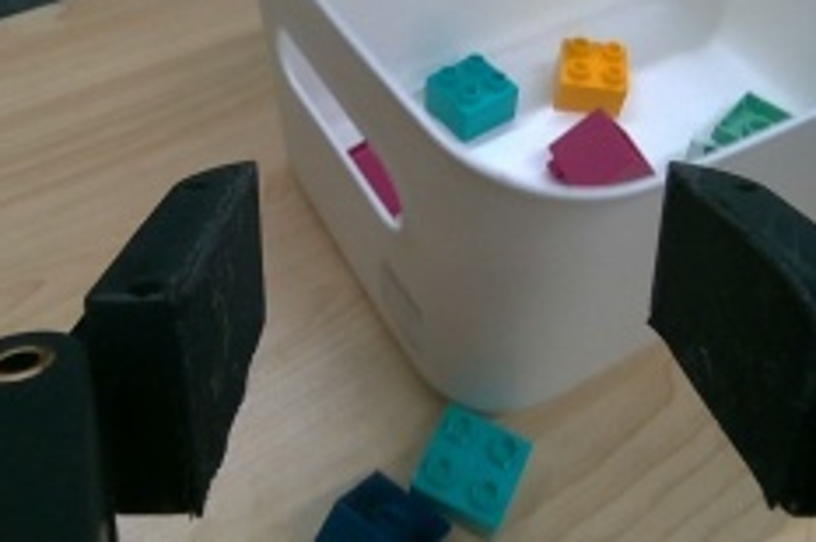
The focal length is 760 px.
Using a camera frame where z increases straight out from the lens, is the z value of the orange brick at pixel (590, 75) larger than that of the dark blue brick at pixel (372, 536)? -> yes
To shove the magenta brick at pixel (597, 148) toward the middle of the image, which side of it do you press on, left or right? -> right
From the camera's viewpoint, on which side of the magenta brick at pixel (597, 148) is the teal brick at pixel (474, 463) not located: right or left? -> right
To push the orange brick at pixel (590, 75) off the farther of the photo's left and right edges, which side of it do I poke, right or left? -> right
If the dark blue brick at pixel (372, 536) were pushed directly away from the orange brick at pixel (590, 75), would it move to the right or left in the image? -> left
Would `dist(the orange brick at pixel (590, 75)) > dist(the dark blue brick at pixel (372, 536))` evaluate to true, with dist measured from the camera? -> yes
